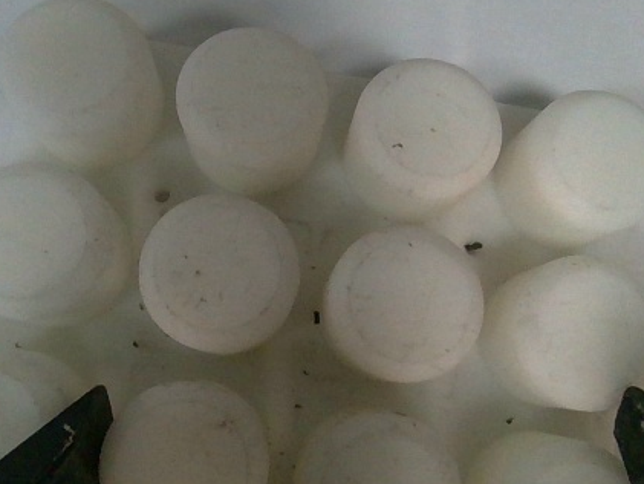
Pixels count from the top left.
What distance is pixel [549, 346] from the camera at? about 3.9 in
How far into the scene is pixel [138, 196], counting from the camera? about 4.4 in
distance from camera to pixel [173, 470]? about 3.4 in
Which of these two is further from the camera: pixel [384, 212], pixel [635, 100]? pixel [635, 100]
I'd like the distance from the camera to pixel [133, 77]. about 3.9 in
